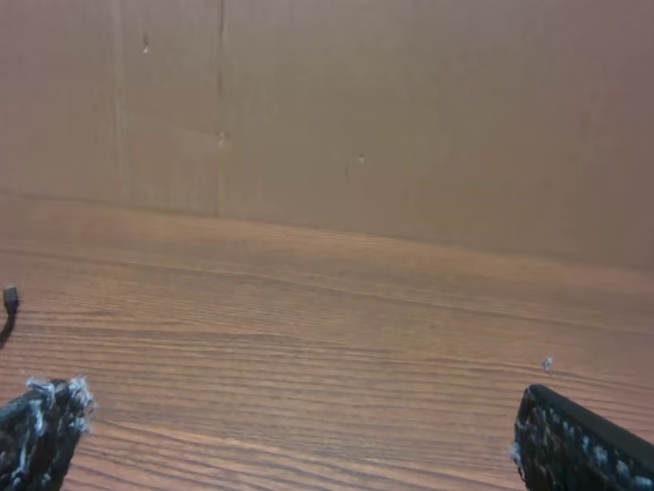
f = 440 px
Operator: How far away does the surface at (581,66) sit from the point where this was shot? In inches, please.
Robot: Its depth is about 21.5 inches.
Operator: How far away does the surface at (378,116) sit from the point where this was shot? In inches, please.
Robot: Its depth is about 22.6 inches.
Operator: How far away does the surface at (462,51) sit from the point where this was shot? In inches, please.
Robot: Its depth is about 21.3 inches.
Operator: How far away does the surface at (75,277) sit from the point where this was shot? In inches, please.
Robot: Its depth is about 17.8 inches.
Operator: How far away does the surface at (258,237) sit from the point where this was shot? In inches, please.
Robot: Its depth is about 23.1 inches.
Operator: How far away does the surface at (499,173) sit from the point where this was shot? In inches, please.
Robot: Its depth is about 23.6 inches.
